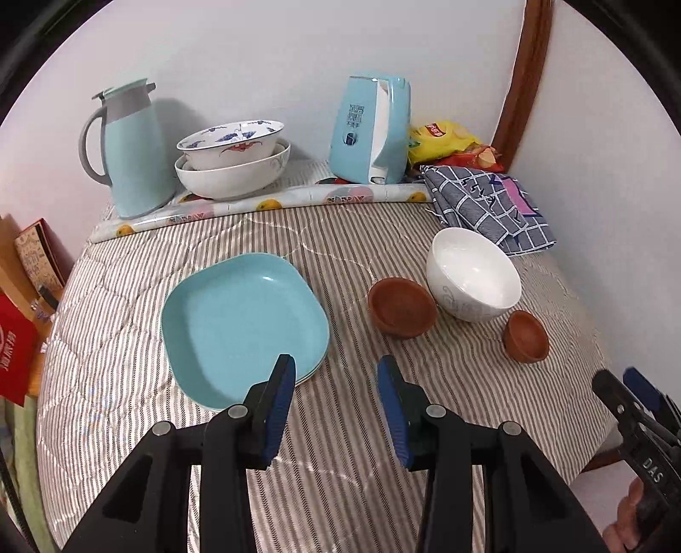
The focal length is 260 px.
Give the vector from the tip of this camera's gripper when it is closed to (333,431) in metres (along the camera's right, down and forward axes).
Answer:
(-0.003, 0.080, 0.070)

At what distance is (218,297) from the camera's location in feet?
0.819

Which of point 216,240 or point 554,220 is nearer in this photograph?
point 216,240

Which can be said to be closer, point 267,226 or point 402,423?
point 402,423

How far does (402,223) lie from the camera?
0.387 meters

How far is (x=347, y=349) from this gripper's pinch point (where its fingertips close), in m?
0.123

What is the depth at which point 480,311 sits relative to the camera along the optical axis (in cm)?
23.3

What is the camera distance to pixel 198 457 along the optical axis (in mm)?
61

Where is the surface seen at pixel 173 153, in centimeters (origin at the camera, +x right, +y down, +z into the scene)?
(-33.0, -28.9, 39.8)

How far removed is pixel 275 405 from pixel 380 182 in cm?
39.9

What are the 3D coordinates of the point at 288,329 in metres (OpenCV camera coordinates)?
(-0.045, 0.032, 0.242)

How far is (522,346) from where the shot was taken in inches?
10.34

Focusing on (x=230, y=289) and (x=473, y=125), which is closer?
(x=230, y=289)

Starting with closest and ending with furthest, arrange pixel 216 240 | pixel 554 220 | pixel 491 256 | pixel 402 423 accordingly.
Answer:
pixel 402 423
pixel 491 256
pixel 216 240
pixel 554 220

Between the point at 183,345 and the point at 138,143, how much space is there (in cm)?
33.4

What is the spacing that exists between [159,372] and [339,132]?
439 mm

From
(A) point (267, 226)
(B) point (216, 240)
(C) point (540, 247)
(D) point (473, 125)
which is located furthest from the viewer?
(D) point (473, 125)

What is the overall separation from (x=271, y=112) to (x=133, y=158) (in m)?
0.275

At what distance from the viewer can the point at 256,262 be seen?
25.9cm

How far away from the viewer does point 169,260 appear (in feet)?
0.974

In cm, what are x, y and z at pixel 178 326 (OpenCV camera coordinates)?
(-15.0, 3.0, 21.5)

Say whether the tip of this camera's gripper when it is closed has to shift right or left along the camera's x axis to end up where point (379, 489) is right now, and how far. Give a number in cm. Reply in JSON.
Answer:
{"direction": "right", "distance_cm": 3.6}

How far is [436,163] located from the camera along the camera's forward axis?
0.470m

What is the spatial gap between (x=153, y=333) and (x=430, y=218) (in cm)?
43.1

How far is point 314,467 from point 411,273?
0.245 meters

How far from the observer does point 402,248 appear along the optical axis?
35.0 centimetres

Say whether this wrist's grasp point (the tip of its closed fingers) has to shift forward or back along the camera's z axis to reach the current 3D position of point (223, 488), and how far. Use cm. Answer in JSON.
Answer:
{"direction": "back", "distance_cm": 8.5}
